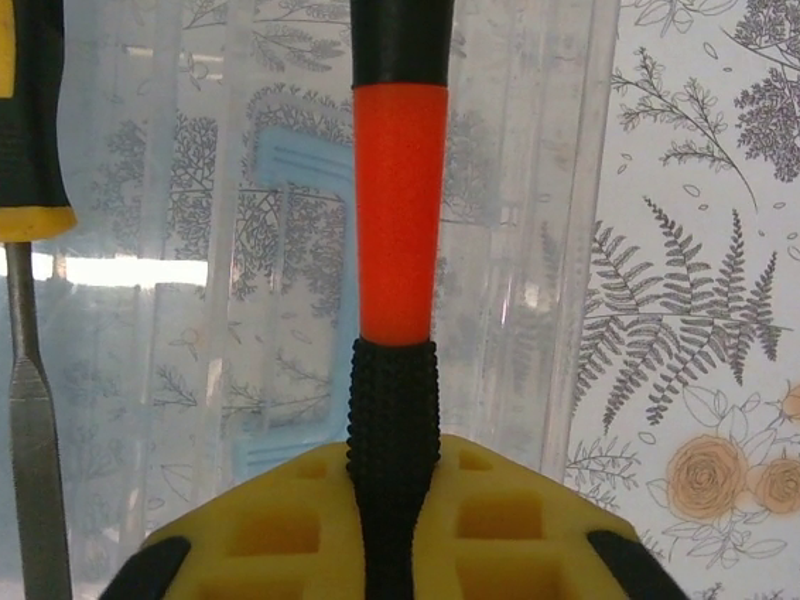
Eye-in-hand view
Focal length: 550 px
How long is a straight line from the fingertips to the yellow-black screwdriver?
0.084 m

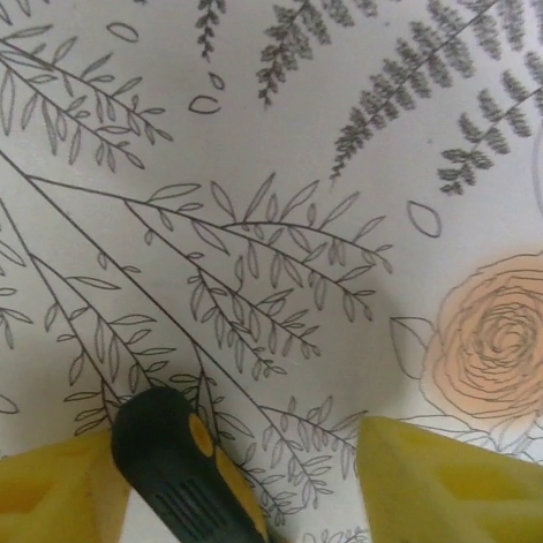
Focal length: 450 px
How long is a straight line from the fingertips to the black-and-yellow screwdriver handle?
0.022 m

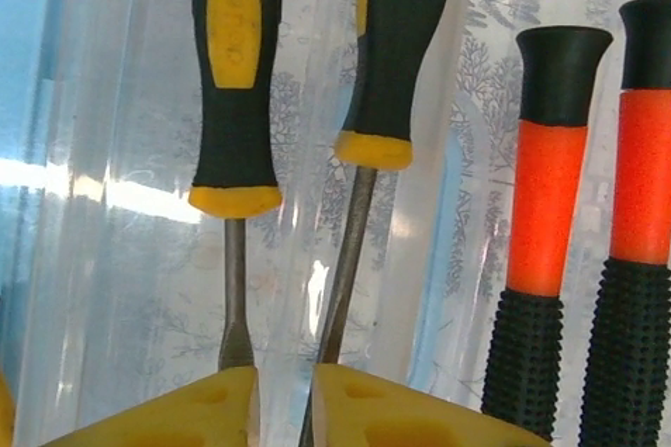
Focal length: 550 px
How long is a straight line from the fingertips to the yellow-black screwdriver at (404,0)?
0.070 m

